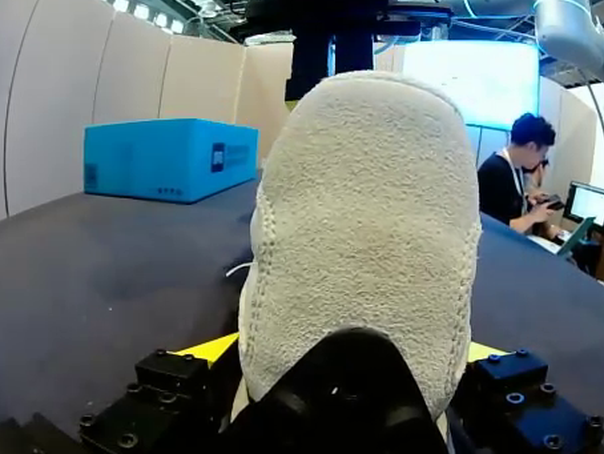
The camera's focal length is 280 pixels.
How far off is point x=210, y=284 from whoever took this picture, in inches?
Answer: Maybe 8.2 in.
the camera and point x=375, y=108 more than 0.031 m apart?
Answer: yes
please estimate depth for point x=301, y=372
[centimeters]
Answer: Somewhere near 6.7 cm.
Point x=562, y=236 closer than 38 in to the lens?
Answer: no
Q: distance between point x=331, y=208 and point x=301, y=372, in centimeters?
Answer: They're about 4.5 cm apart.
